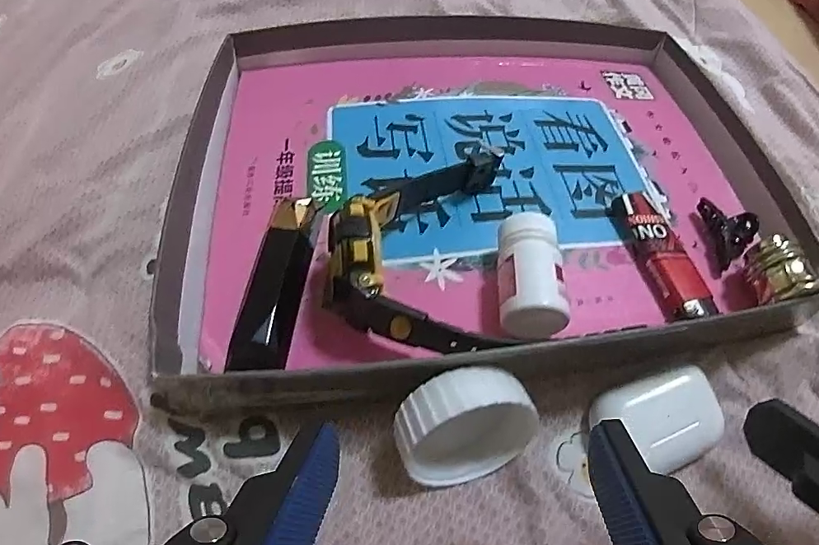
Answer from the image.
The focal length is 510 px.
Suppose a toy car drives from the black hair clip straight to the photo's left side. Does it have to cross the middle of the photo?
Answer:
yes
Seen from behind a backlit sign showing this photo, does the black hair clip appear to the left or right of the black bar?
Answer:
left
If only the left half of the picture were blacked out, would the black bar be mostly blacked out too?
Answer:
yes
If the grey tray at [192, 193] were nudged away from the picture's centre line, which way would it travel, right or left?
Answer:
left
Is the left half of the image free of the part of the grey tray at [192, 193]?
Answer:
no
